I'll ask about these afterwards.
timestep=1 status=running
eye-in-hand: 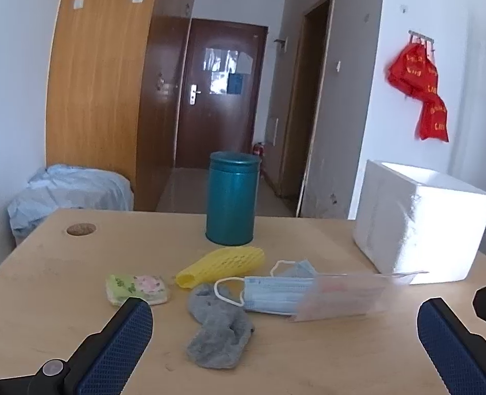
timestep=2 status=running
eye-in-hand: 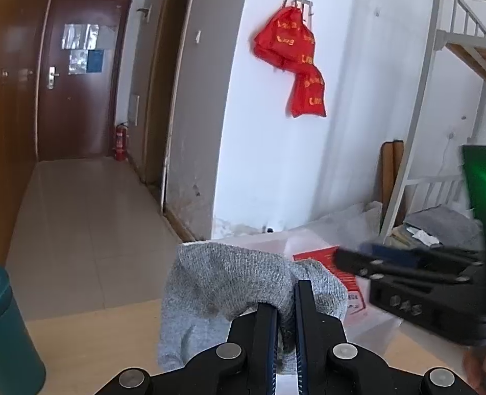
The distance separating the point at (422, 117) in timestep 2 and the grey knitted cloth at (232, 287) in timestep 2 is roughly 1.5 m.
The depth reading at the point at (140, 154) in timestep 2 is 3.1 m.
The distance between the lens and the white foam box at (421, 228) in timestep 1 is 0.4 m.
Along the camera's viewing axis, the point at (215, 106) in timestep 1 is 4.0 m out.
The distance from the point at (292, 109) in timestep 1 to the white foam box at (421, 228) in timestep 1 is 2.8 m.
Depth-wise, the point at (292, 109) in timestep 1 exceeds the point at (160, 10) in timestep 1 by 1.4 m.
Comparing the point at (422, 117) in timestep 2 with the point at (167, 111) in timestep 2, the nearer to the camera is the point at (422, 117) in timestep 2.
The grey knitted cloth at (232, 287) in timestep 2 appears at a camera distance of 0.1 m.
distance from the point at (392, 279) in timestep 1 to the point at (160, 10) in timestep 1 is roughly 1.9 m
